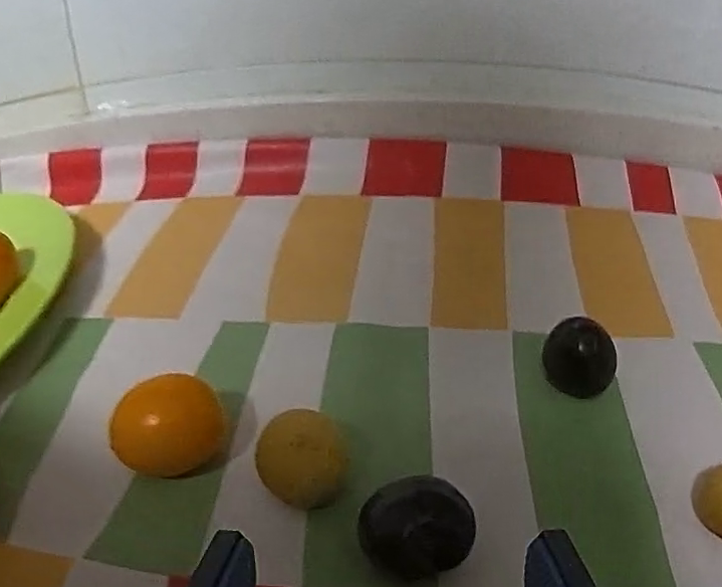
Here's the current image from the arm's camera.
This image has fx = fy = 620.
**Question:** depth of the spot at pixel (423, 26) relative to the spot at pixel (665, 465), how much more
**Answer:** 5.6 inches

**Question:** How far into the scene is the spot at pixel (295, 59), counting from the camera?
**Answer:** 13.5 inches

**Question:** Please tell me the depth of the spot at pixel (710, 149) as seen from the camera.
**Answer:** 12.8 inches

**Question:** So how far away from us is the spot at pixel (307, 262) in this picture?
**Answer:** 11.1 inches

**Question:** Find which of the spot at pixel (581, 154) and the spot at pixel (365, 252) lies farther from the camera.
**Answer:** the spot at pixel (581, 154)

